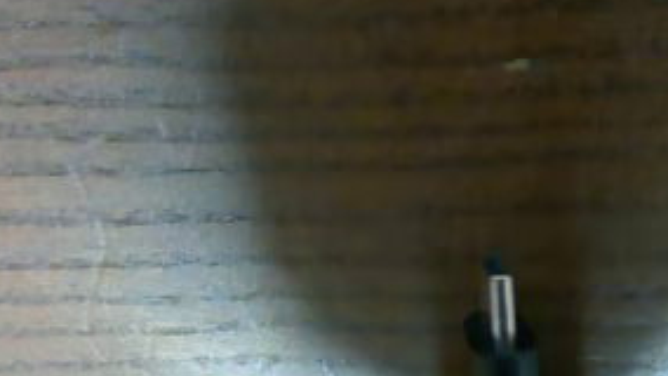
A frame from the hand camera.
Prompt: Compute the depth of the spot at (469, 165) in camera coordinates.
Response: 2.9 inches

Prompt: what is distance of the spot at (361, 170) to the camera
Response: 3.0 inches

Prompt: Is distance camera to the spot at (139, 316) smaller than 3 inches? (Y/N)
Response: N

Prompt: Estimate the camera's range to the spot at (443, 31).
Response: 2.7 inches

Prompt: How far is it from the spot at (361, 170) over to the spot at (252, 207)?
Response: 0.5 inches

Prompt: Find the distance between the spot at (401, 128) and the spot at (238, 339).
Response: 1.3 inches

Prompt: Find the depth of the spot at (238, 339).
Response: 3.5 inches

